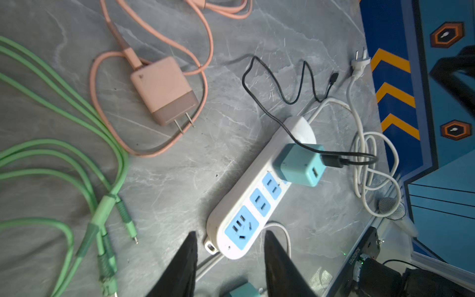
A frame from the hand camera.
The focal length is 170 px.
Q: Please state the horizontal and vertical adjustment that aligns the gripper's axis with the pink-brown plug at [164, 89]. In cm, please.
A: 5.7 cm to the left, 6.4 cm up
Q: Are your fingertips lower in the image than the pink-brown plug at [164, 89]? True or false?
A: true
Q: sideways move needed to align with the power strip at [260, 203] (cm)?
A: 3.2 cm to the right
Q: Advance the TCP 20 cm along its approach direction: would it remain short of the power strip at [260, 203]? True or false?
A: false
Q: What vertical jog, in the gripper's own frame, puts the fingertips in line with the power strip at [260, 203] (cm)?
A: 5.5 cm down
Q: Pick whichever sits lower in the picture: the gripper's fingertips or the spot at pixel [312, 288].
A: the spot at pixel [312, 288]
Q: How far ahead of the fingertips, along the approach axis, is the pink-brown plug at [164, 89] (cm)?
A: 8.3 cm
